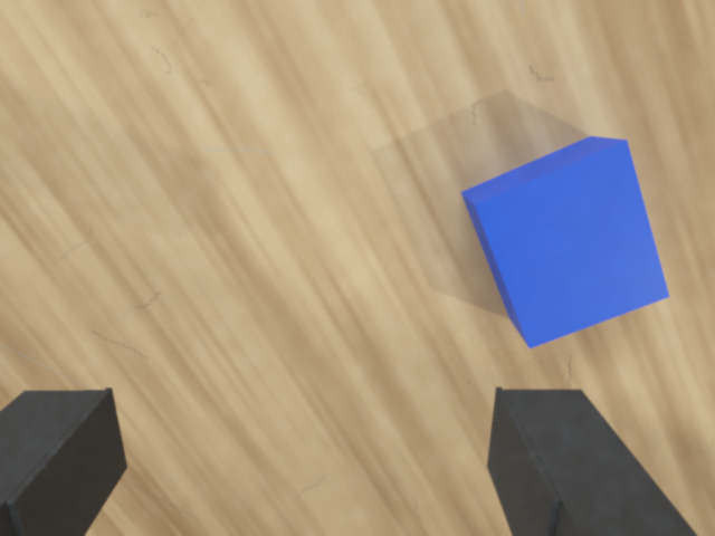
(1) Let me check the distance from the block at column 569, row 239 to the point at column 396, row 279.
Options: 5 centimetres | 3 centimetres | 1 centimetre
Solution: 5 centimetres
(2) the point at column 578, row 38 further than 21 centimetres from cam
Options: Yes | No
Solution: No
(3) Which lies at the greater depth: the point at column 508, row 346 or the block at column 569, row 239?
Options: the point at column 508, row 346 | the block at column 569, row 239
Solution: the point at column 508, row 346
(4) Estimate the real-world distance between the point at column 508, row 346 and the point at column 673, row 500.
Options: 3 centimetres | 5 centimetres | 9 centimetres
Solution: 9 centimetres
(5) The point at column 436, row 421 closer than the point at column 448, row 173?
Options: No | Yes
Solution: No
